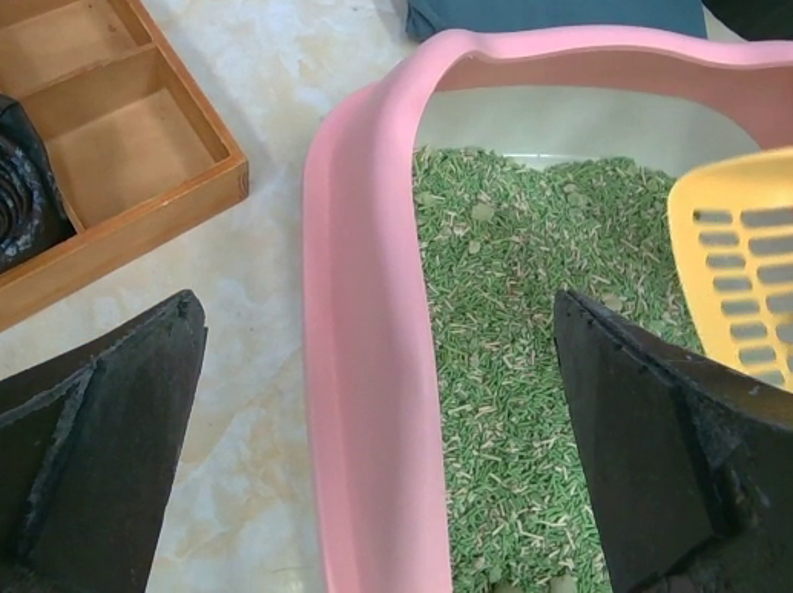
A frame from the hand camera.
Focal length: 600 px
From this vantage point, how far off is the wooden tray at pixel (25, 13) (metres)? -> It's roughly 0.362 m from the lens.
How much does the wrist need to advance for the fingertips to be even with the yellow scoop at pixel (761, 224) (metres)? -> I'd say 0.061 m.
is the yellow scoop at pixel (761, 224) more right than the gripper fingers
True or false? -> True
How far do I need to slide sideways to line up with the wooden tray at pixel (25, 13) (metres)? -> 0.217 m to the left or so.
Ignoring left-right and up-down, how far ahead of the fingers along the approach axis is the green litter at pixel (513, 232) (metres)? -> 0.145 m or so.
